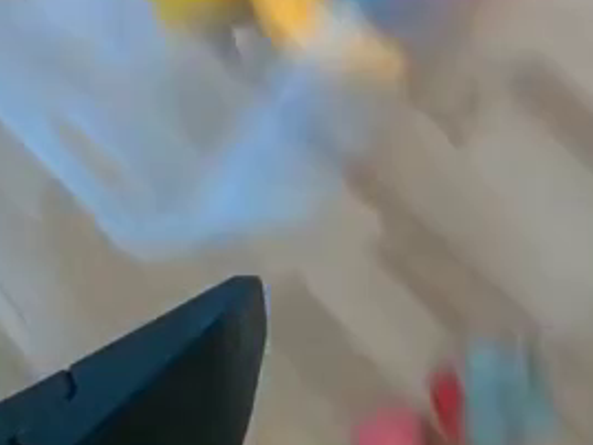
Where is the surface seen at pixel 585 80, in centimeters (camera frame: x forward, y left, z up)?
(24.7, -10.5, 5.2)

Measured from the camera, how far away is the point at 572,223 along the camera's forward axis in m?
0.247

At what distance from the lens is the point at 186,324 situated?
0.297ft

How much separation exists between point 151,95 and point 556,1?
19.1 cm

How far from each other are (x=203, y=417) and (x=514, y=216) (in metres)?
0.195

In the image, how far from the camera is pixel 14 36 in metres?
0.400

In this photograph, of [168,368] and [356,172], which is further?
[356,172]

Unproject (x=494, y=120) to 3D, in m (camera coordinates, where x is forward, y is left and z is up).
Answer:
(0.264, -0.075, 0.039)

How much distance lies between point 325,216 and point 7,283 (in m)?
0.180

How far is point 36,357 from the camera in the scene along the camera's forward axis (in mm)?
379

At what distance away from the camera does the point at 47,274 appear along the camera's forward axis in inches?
14.91

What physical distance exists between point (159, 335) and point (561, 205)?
0.646ft

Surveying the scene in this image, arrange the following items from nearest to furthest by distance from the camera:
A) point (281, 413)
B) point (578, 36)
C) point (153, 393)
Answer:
point (153, 393) < point (578, 36) < point (281, 413)

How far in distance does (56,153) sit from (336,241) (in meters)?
0.107

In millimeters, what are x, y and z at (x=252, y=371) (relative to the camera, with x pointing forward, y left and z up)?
(104, 5, -20)

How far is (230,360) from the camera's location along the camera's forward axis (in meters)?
0.094

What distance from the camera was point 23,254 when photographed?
388mm

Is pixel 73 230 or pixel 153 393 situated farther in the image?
pixel 73 230

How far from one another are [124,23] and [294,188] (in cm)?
12.6

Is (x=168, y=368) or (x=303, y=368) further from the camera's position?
(x=303, y=368)

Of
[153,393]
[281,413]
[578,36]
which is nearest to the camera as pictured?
[153,393]

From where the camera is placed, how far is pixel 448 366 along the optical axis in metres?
0.269

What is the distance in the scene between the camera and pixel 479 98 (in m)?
0.268
